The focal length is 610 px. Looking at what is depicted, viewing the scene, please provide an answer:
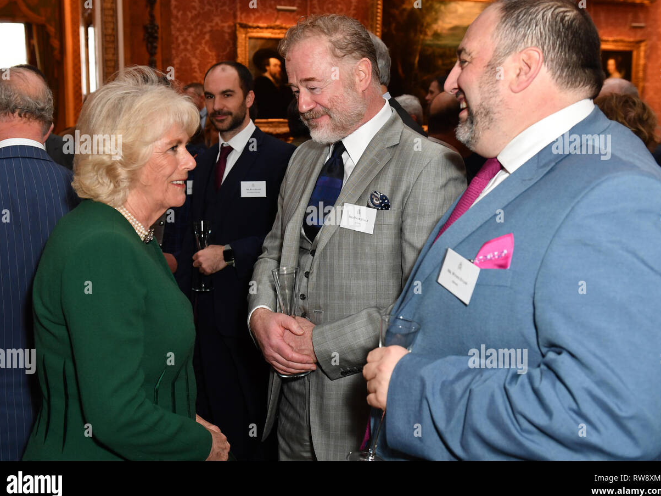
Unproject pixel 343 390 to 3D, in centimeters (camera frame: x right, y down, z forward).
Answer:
(5, 50, 213)

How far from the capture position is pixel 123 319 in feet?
4.92

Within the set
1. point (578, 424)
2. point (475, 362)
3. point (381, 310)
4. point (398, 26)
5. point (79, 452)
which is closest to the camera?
point (578, 424)

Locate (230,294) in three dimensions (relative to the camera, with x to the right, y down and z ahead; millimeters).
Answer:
(-585, 274, 3586)

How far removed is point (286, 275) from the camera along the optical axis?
200cm

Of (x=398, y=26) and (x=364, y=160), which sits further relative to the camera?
(x=398, y=26)

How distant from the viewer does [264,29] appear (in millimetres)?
7369

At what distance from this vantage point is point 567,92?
52.9 inches

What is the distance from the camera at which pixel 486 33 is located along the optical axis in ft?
4.65

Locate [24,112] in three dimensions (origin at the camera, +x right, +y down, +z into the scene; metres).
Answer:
(-1.26, -0.56, 2.52)

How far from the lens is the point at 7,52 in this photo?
7189 millimetres

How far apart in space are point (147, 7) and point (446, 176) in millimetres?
6044

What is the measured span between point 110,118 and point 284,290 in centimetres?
76

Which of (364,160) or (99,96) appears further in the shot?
(364,160)

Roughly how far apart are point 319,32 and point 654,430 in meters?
1.74

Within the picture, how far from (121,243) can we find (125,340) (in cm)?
24

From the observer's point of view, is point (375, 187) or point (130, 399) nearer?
point (130, 399)

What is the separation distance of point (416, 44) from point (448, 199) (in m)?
6.66

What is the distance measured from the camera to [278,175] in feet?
12.2

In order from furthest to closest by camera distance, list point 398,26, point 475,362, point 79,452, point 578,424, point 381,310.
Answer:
point 398,26 > point 381,310 > point 79,452 > point 475,362 > point 578,424

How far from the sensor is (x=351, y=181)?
7.16ft

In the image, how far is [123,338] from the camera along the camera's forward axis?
149 cm

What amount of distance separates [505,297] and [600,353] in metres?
0.23
